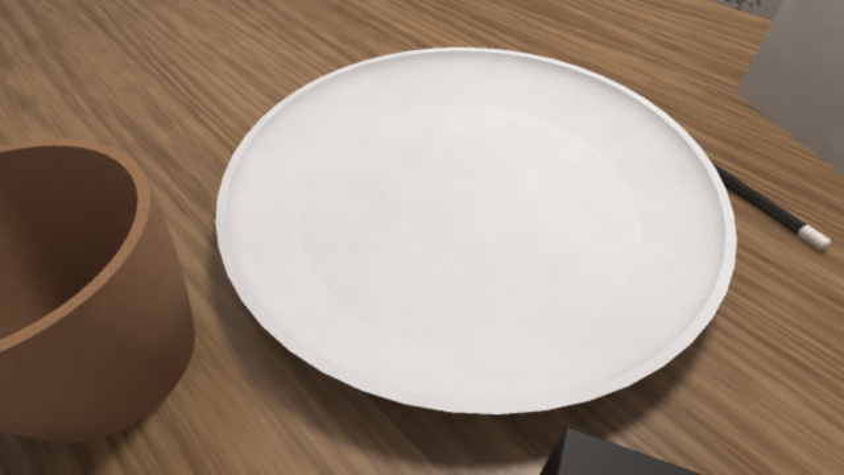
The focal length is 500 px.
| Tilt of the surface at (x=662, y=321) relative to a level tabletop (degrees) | 33 degrees |
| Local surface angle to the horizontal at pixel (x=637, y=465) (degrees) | 0 degrees |
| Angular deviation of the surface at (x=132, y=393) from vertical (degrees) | 11 degrees |
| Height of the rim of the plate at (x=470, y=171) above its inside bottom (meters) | 0.023 meters |
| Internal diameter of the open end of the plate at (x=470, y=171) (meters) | 0.263 meters |
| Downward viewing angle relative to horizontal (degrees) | 49 degrees |
